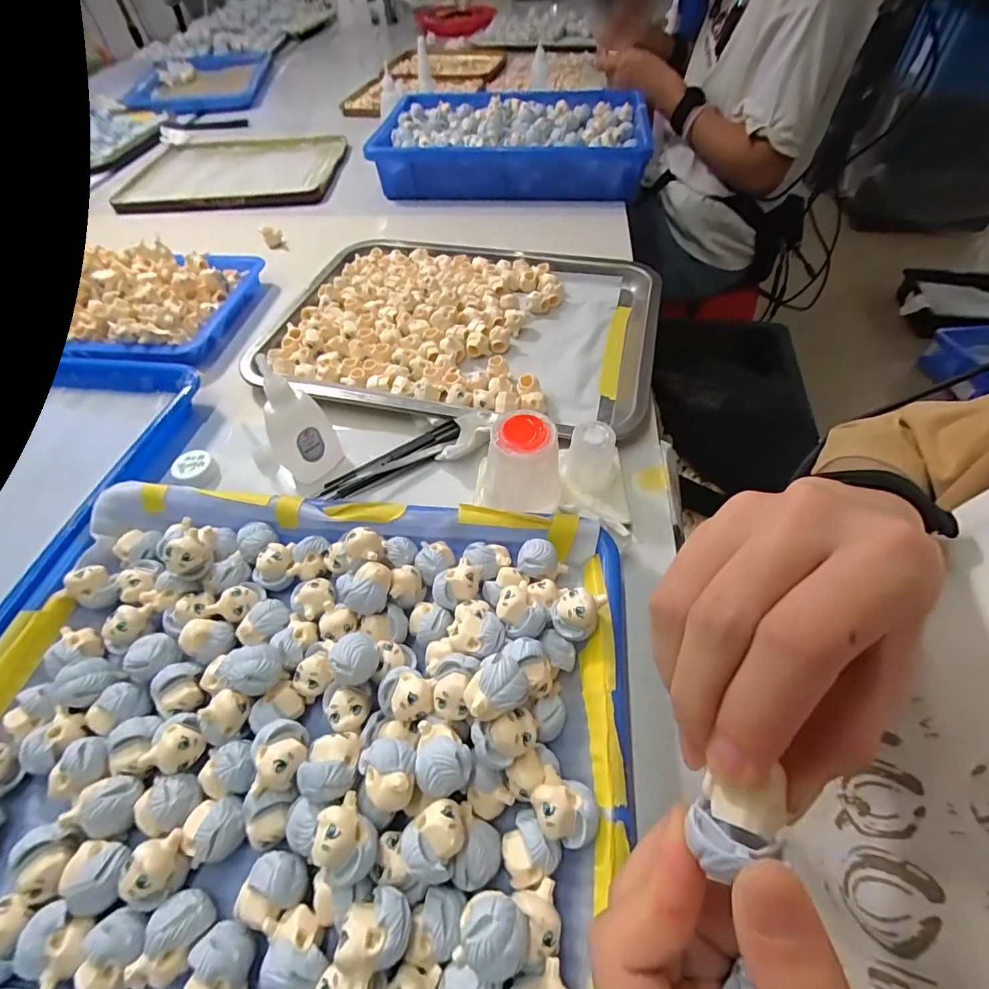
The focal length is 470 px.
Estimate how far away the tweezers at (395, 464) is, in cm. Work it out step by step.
Edges: (322, 498), (460, 426)
True size across the line of sight ≈ 11.7 cm
Size in pixels = √((460 - 322)² + (498 - 426)²) = 156 px
Depth = focal length · true size / size in pixels = 470 · 11.7 / 156 = 35.2 cm
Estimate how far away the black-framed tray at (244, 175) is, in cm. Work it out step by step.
Edges: (124, 182), (338, 172)
True size across the line of sight ≈ 33.2 cm
Size in pixels = √((338 - 124)² + (182 - 172)²) = 214 px
Depth = focal length · true size / size in pixels = 470 · 33.2 / 214 = 72.9 cm
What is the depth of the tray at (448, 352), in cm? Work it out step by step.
Edges: (241, 359), (651, 398)
True size across the line of sight ≈ 39.4 cm
Size in pixels = √((651 - 241)² + (398 - 359)²) = 412 px
Depth = focal length · true size / size in pixels = 470 · 39.4 / 412 = 44.9 cm
